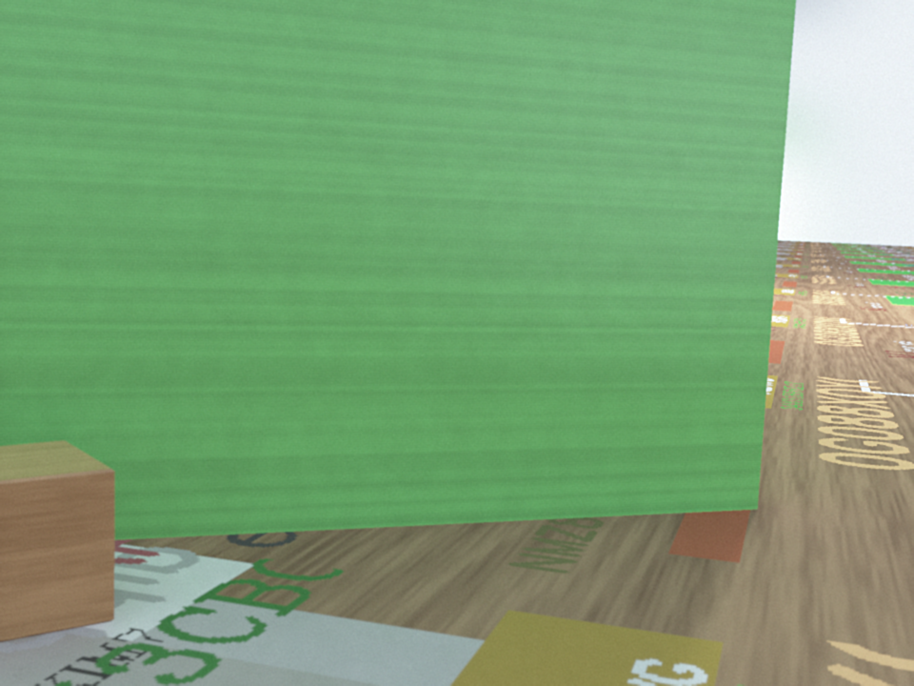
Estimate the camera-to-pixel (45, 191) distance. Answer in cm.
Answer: 24.1 cm
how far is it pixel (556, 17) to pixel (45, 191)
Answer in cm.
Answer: 12.6 cm
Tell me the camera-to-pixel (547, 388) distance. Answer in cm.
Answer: 28.3 cm
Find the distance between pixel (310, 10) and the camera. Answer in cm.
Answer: 25.3 cm
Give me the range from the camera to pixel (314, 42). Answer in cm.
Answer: 25.4 cm
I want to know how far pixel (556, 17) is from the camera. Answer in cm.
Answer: 27.1 cm
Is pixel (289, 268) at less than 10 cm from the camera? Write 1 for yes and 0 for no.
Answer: 0
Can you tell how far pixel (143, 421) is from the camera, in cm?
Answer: 25.4 cm
